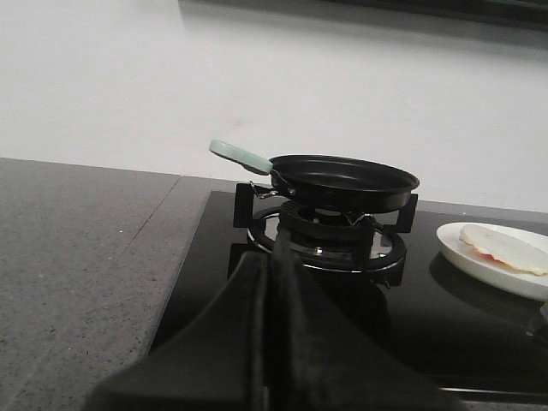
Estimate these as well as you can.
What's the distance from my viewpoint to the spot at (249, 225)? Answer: 0.465 metres
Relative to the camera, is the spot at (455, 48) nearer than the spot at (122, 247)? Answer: nope
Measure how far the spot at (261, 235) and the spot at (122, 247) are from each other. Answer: 0.141 metres
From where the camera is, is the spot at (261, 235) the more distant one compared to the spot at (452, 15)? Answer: nope
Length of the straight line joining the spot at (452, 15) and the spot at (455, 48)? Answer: 0.063 metres
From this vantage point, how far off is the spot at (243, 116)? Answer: 0.716 metres
